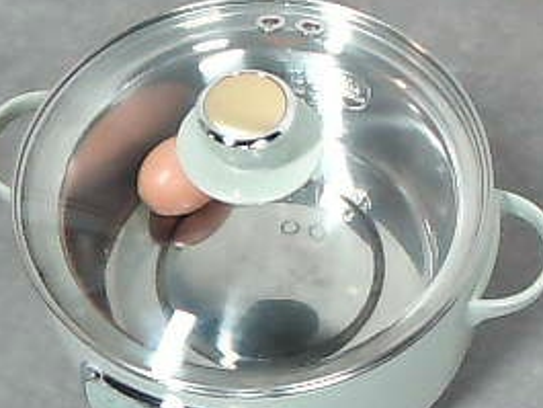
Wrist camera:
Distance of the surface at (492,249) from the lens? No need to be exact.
The surface at (492,249) sits about 46 centimetres away.
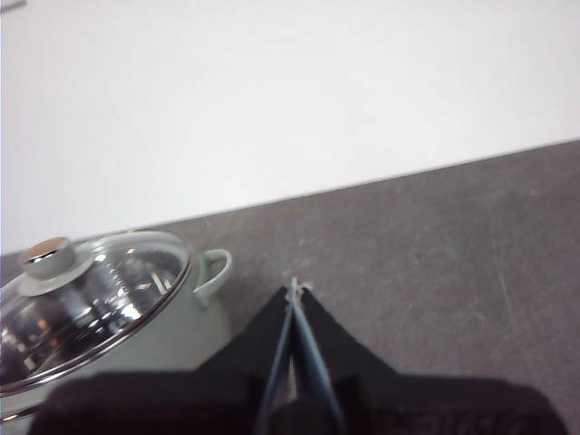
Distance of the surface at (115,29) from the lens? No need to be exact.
The surface at (115,29) sits about 72 centimetres away.
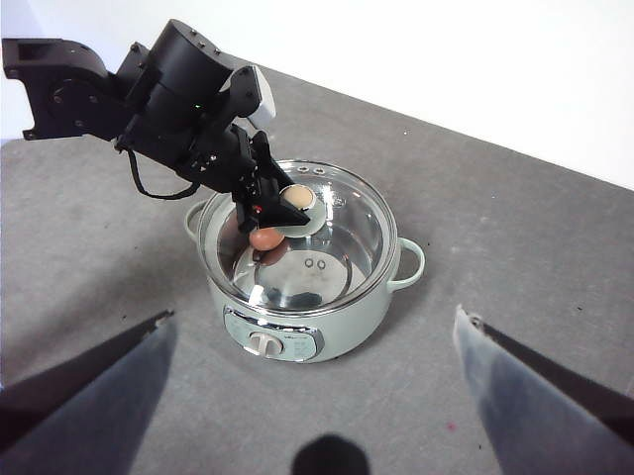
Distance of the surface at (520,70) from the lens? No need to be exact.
The surface at (520,70) sits about 74 centimetres away.
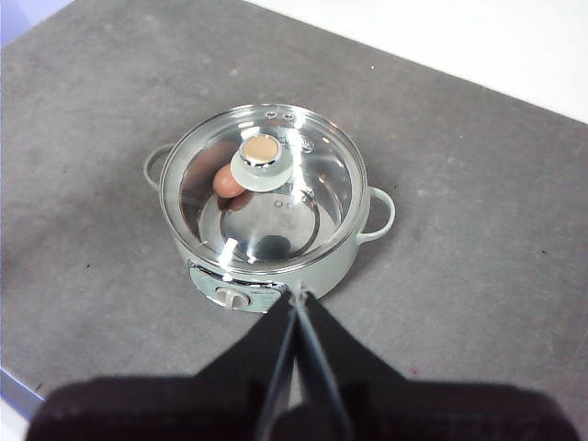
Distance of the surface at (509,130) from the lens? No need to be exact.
The surface at (509,130) sits about 70 centimetres away.
